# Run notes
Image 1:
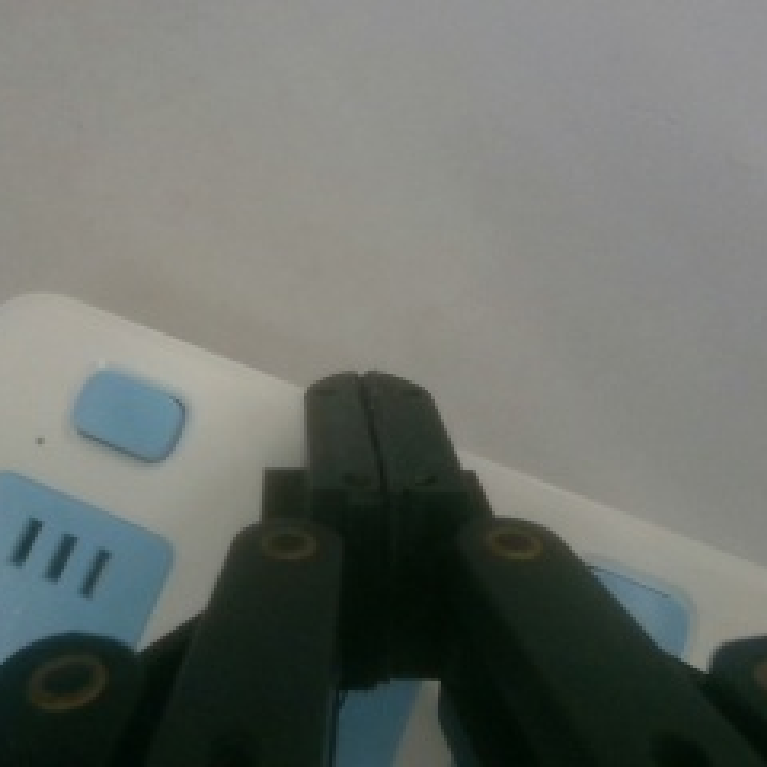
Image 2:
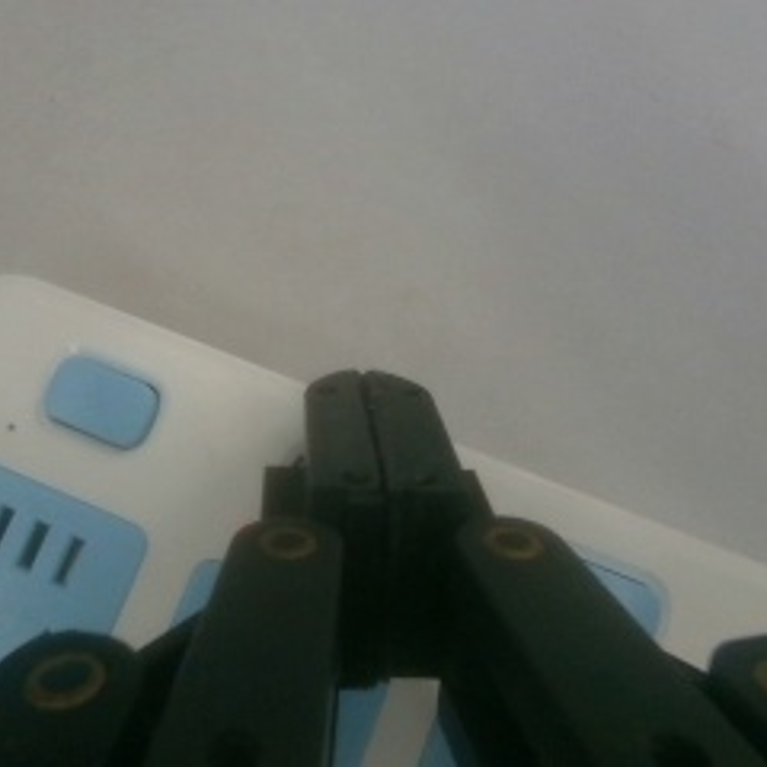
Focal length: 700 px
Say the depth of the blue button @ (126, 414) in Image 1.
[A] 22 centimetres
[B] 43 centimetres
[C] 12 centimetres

C

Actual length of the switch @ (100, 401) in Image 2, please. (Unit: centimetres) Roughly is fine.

2 centimetres.

